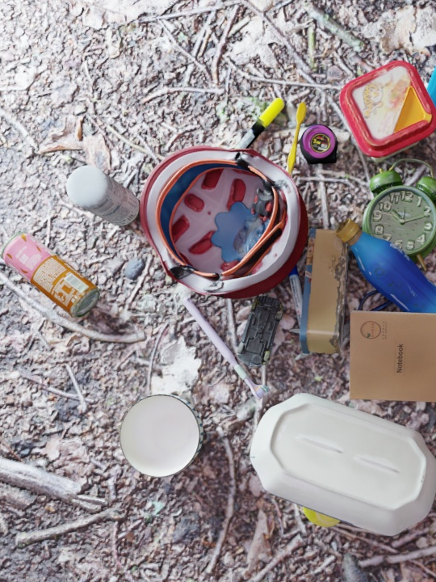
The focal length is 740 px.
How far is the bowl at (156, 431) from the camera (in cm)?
106.4
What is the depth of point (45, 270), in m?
1.072
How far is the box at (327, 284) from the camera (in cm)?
104.0
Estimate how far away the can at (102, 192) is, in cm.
106.0
